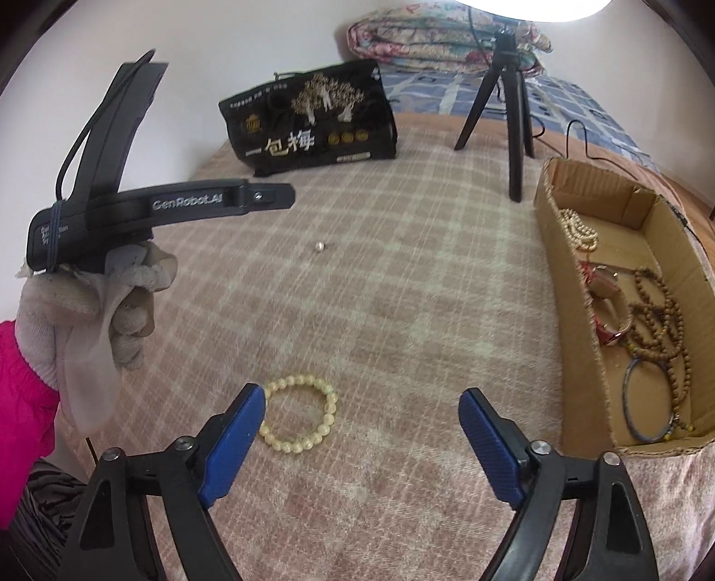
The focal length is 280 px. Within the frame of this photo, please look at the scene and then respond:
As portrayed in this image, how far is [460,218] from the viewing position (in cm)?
25.8

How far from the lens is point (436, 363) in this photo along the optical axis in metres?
0.179

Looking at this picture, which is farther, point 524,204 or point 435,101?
point 435,101

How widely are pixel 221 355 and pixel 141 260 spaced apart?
11.8cm

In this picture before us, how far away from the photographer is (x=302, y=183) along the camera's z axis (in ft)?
1.163

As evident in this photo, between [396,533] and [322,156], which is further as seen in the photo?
[322,156]

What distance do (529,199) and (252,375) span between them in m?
0.331

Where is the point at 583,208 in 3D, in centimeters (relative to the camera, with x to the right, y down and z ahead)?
(24.3, -9.5, 22.2)

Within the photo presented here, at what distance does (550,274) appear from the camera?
0.199 m

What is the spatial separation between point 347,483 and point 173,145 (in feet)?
2.082

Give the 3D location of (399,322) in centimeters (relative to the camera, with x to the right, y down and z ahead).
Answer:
(3.1, 2.3, 20.4)

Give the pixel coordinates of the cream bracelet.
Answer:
(299, 414)

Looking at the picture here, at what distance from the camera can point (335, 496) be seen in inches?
5.47

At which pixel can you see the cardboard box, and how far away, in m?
(572, 322), 0.141 m

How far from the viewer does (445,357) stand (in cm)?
18.1

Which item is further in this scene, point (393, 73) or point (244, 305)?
point (393, 73)

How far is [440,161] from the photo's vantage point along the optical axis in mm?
330

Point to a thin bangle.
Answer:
(649, 403)

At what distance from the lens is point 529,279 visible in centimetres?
20.1

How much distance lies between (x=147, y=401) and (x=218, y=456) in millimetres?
224
